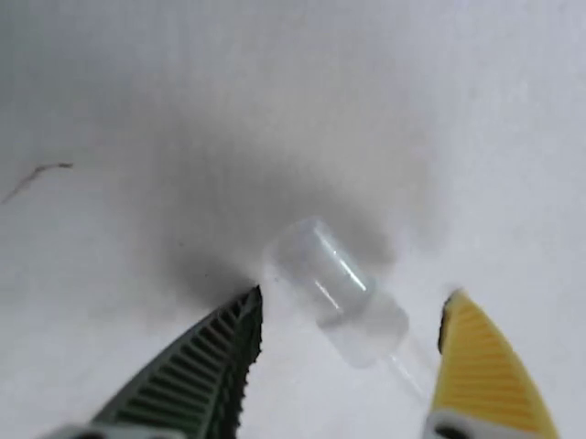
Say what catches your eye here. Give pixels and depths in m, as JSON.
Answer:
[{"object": "counter", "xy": [138, 110], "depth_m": 0.111}]

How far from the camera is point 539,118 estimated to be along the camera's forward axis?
0.155 metres

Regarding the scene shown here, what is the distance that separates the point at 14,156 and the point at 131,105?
32 millimetres

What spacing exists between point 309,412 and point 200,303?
2.24 inches

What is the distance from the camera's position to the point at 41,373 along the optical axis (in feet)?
0.386

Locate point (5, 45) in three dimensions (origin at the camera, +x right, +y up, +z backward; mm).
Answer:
(-70, 42, -99)

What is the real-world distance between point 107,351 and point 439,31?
14.3 centimetres

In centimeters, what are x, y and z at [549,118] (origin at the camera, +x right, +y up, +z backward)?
(9.6, 3.9, -15.6)

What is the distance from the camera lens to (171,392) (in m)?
0.087

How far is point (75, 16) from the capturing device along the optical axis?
103 millimetres

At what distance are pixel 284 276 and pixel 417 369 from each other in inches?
2.62

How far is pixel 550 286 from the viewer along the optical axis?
17.2cm

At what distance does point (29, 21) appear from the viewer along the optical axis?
3.93 inches

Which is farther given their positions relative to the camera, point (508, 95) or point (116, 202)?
point (508, 95)

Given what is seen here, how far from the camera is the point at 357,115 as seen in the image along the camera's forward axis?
13.0 centimetres

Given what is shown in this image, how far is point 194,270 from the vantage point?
125mm

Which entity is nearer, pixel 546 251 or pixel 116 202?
pixel 116 202
